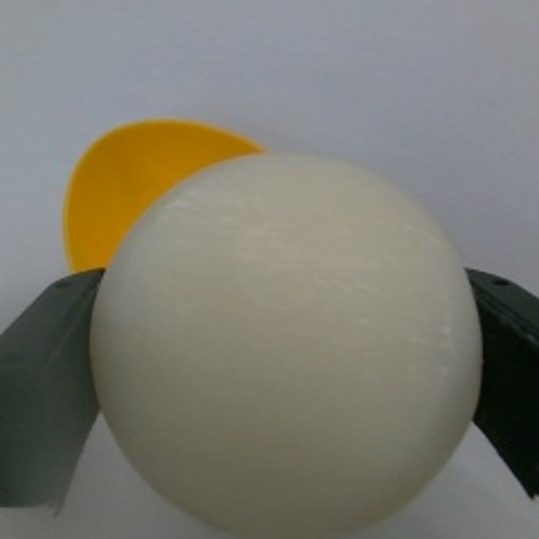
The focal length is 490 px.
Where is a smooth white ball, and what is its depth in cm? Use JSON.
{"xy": [288, 337], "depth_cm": 7.1}
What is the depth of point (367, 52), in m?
0.22
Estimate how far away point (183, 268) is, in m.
0.07
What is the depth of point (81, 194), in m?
0.16
